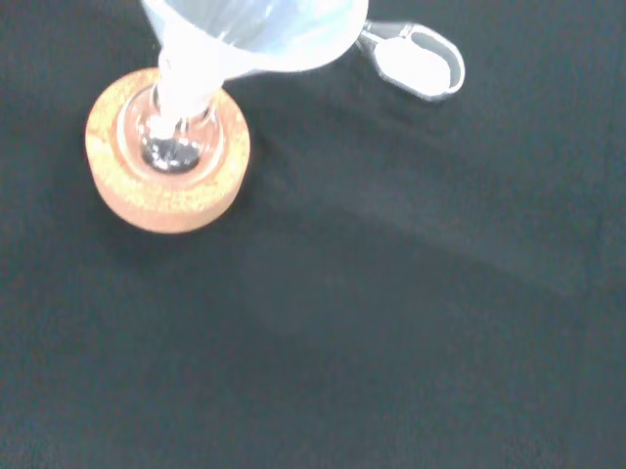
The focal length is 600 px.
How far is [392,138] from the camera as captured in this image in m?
0.361

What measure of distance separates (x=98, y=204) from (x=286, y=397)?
0.137 m

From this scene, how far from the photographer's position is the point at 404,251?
342 mm

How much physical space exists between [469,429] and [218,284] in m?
0.154

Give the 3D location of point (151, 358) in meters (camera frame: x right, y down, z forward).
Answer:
(-0.080, 0.060, 0.292)

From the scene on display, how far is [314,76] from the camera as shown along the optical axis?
359 mm

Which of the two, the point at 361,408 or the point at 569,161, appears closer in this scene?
the point at 361,408

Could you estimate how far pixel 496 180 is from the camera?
0.371m

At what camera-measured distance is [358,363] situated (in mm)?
317

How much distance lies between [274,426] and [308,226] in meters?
0.107

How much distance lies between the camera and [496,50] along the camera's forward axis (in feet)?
1.313

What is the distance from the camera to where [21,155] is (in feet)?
0.994

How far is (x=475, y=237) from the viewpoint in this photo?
35.6 cm

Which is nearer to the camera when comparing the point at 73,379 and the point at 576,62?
the point at 73,379

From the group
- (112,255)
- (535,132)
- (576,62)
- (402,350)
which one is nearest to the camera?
(112,255)

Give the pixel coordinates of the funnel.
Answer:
[257,33]

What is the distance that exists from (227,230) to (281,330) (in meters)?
0.061

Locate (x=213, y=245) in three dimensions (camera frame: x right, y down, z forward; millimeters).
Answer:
(-54, 5, 315)
